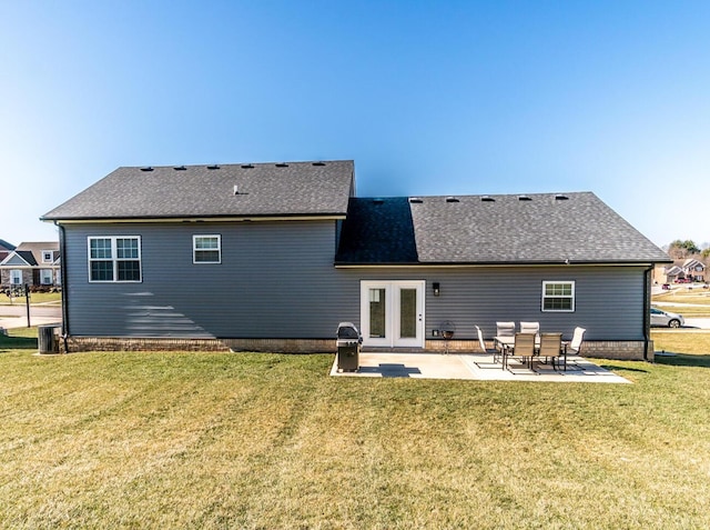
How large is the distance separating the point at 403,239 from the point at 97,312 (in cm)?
1058

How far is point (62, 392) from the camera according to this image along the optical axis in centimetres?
688

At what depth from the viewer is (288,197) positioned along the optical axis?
11.1 metres

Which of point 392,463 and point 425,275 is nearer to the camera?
point 392,463

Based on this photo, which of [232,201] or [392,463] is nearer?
[392,463]

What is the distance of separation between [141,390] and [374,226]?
852 centimetres

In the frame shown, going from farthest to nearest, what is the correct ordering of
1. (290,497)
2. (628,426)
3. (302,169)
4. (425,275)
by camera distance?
(302,169) > (425,275) > (628,426) > (290,497)

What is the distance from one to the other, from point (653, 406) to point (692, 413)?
1.69 feet

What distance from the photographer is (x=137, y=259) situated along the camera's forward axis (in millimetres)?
10633

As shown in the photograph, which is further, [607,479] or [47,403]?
[47,403]

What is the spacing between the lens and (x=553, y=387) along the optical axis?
7234mm

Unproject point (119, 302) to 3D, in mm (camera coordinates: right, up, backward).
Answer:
(-7822, -1251, -10703)

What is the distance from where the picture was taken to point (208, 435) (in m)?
5.01

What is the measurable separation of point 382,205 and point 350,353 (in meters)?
7.27

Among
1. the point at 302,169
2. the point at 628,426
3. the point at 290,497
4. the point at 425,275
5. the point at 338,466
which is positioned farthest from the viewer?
the point at 302,169

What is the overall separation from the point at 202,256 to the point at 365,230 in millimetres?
5622

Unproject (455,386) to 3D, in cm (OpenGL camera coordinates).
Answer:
(226, -272, -725)

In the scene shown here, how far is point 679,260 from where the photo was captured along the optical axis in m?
76.8

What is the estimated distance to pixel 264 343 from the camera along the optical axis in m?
10.4

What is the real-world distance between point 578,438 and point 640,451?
725mm

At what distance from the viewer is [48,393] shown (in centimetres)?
681

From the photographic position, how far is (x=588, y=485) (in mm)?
3820

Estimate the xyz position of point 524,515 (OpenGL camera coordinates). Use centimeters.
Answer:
(174, -257, -332)
